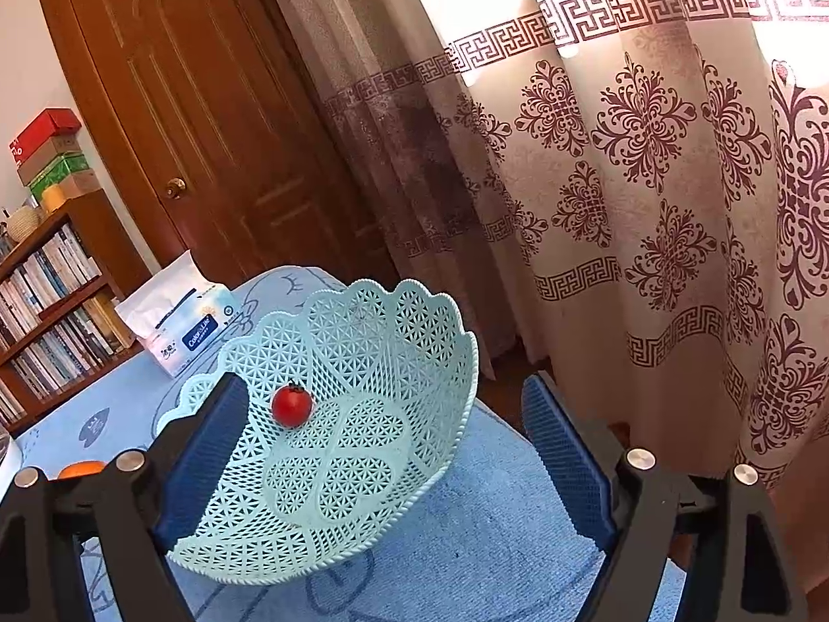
Query: Can you tell me if the small red tomato at pixel 292,404 is too wide for a gripper that opens to 1 cm?
Result: Yes.
Query: Work out the camera-relative left/right, up/down and forward/back move that takes the small red tomato at pixel 292,404 to the spot where the basket at pixel 387,366 is. (Unit: centimeters)
Result: 6.4 cm right, then 2.6 cm up, then 0.9 cm forward.
